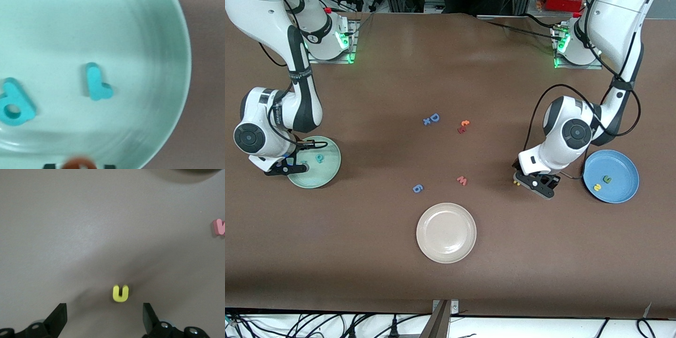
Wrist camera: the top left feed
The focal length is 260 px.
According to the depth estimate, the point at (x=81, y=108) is 0.183m from the camera.
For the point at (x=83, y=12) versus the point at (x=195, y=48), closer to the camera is the point at (x=83, y=12).
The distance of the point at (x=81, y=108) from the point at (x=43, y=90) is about 0.030m.
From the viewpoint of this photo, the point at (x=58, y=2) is 0.148m away.
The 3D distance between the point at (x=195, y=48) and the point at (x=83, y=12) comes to 0.083m.
